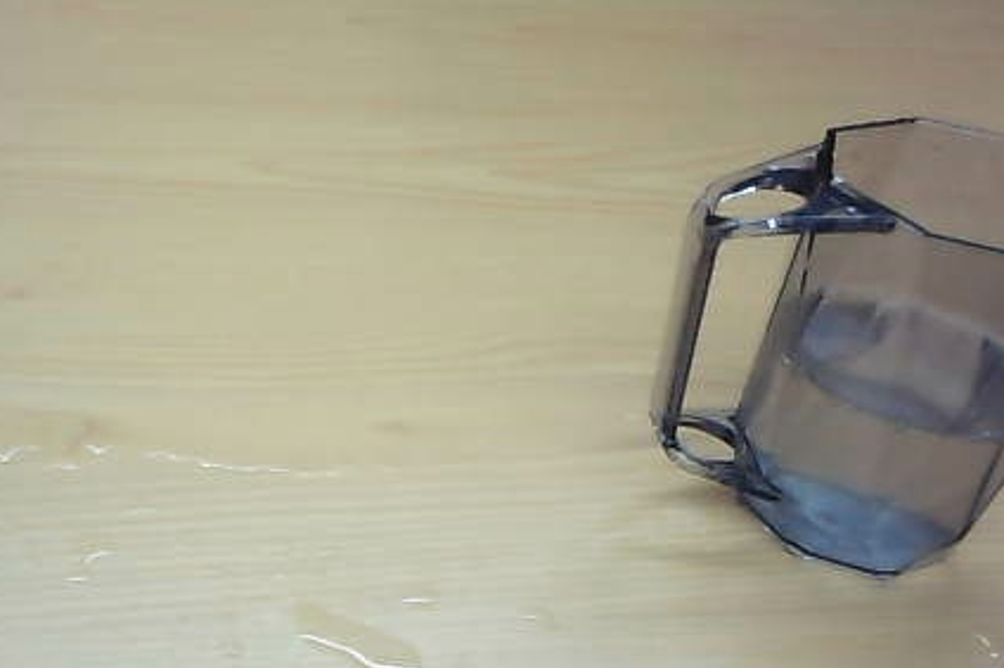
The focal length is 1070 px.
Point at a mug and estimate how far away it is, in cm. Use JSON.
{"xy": [898, 339], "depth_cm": 25.5}
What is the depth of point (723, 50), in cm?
66.9
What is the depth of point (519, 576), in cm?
29.2
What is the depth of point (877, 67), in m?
0.67
